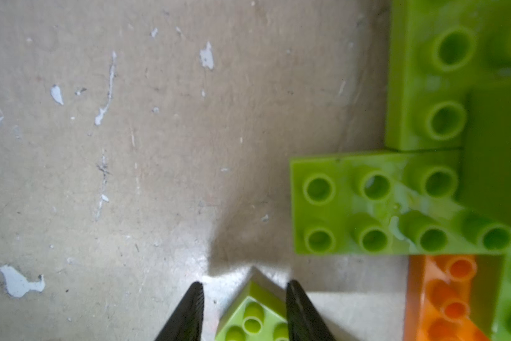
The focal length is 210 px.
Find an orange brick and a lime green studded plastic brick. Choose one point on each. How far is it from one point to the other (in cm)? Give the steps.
Orange brick: pixel (443, 337), depth ≈ 8.3 cm
Lime green studded plastic brick: pixel (372, 203), depth ≈ 6.7 cm
Offset in the image plane ≈ 6.4 cm
Depth offset = 8.3 − 6.7 = 1.6 cm
Straight-line distance = √(offset in the image plane² + depth offset²) = √(6.4² + 1.6²) = 6.6 cm
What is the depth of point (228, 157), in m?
0.090
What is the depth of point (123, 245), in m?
0.108
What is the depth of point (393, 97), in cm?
6.4
